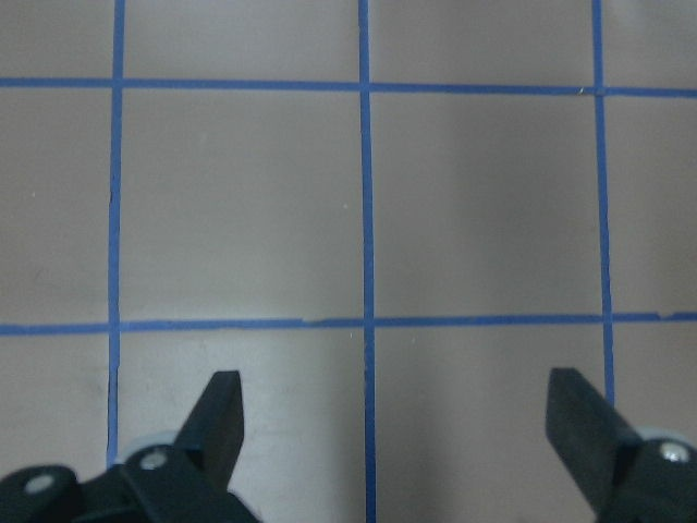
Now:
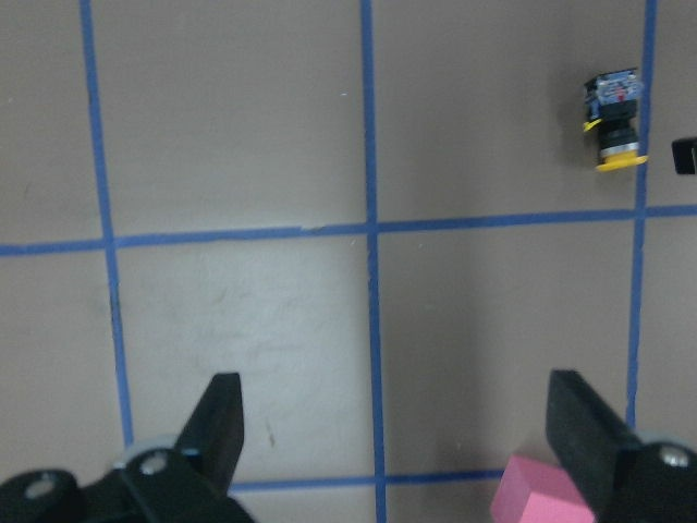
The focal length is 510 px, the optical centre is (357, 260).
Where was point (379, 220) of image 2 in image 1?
[376, 316]
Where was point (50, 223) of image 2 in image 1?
[58, 305]
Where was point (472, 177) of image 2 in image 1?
[460, 279]
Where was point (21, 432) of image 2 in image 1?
out of view
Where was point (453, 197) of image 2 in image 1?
[443, 297]
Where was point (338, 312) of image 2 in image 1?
[333, 402]
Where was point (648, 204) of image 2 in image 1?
[614, 310]
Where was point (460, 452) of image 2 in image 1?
out of view
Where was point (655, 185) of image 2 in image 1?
[618, 295]
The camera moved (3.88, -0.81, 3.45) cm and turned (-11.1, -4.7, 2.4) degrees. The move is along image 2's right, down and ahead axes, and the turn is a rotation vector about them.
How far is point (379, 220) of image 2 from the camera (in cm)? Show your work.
Match in image 1: (376, 316)
Lens distortion: small
With the camera's turn undone = (376, 316) rotated by (11.1, 4.7, -2.4) degrees = (418, 215)
Shift in x = 418 - 379 = 39 px
Pixels from centre = 418 - 357 = 61 px
Depth = (focal length * move right - pixels from centre * move ahead) / shift = (510 * 3.88 - 61 * 3.45) / 39 = (1978.8 - 210.45) / 39 = 1768.35 / 39 = 45.3 cm
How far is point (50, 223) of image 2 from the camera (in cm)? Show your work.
Match in image 1: (58, 305)
Lens distortion: small
With the camera's turn undone = (58, 305) rotated by (11.1, 4.7, -2.4) degrees = (112, 217)
Shift in x = 112 - 50 = 62 px
Pixels from centre = 112 - 357 = -245 px
Depth = (focal length * move right - pixels from centre * move ahead) / shift = (510 * 3.88 - (-245) * 3.45) / 62 = (1978.8 - (-845.25)) / 62 = 2824.05 / 62 = 45.5 cm
